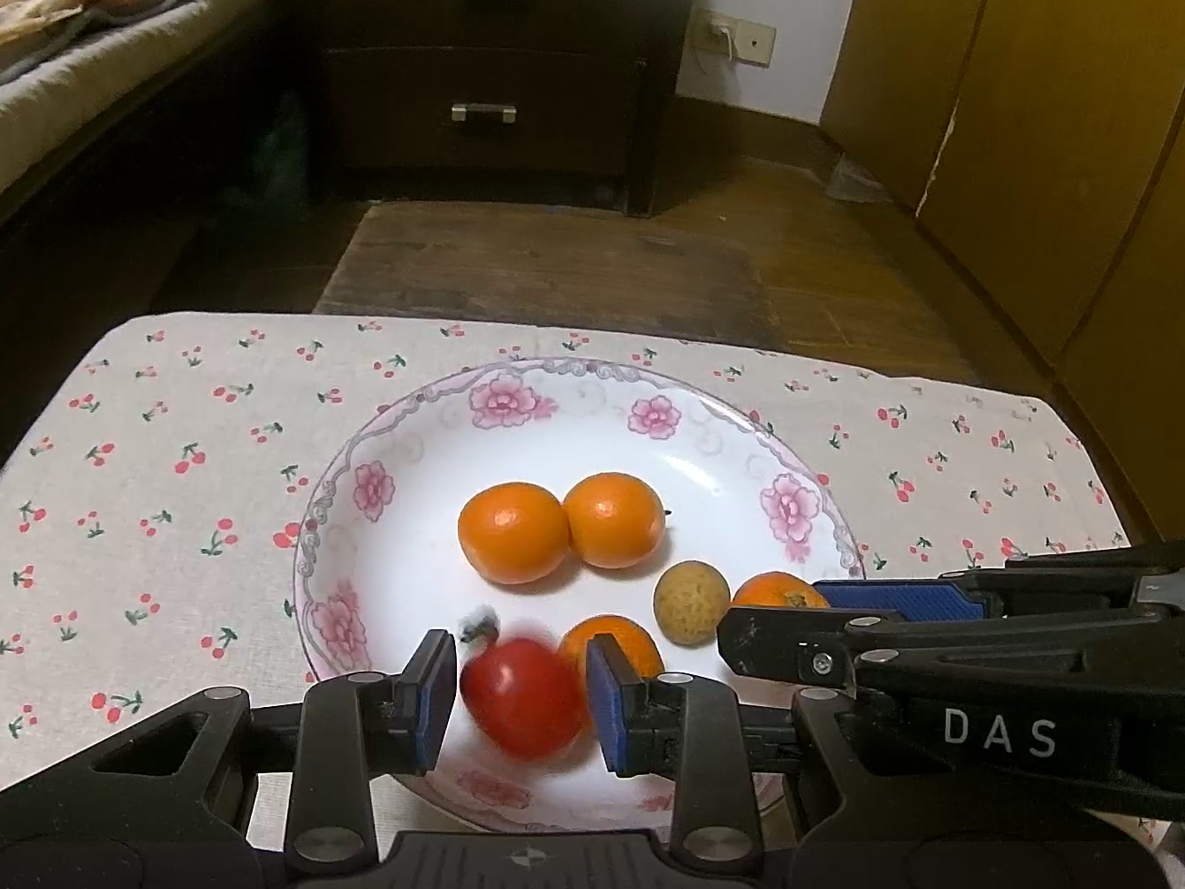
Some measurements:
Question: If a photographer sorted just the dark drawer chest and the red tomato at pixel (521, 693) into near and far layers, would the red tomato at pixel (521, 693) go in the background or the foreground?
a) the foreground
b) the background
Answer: a

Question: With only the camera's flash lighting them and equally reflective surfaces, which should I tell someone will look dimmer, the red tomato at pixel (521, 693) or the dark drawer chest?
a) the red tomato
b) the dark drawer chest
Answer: b

